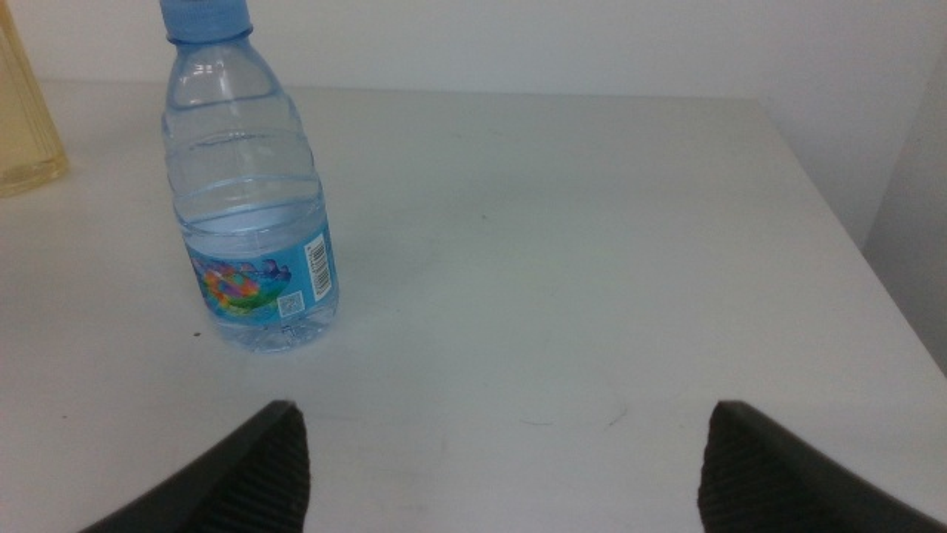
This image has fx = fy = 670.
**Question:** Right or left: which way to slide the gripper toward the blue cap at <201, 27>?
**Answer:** My answer: left.

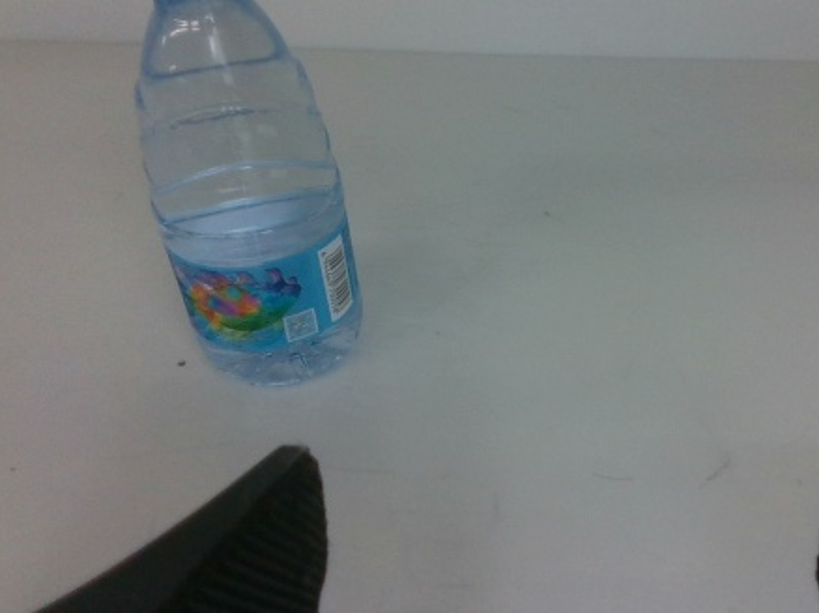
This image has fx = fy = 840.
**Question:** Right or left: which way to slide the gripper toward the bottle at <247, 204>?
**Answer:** My answer: left.

